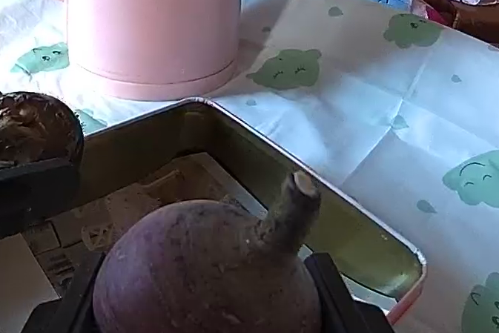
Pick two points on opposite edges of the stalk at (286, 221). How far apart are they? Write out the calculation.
Physical span: about 1.6 cm
Edge pixels: (268, 251), (313, 181)
Span in the image = sqrt((313 - 268)^2 + (251 - 181)^2) = 83 px
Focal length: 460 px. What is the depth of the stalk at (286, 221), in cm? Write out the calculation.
Depth = focal length * physical span / span in the image = 460 * 1.6 / 83 = 8.9 cm
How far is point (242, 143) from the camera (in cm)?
23.5
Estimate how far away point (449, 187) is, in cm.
27.2
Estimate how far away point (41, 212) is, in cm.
13.1
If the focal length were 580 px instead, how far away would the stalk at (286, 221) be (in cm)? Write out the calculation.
Depth = focal length * physical span / span in the image = 580 * 1.6 / 83 = 11.2 cm
